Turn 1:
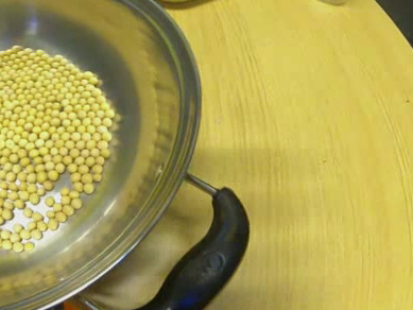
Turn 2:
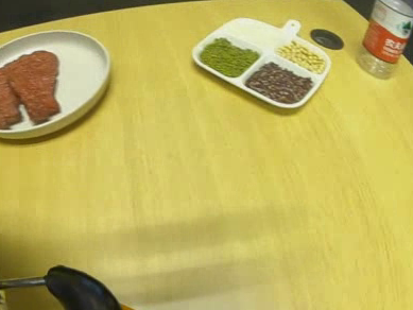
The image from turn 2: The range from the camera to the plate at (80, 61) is 42.5 cm.
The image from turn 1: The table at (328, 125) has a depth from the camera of 25.2 cm.
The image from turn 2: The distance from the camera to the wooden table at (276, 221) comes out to 30.8 cm.
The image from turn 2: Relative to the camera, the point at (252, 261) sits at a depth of 28.1 cm.
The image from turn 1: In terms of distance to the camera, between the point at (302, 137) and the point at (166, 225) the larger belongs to the point at (302, 137).
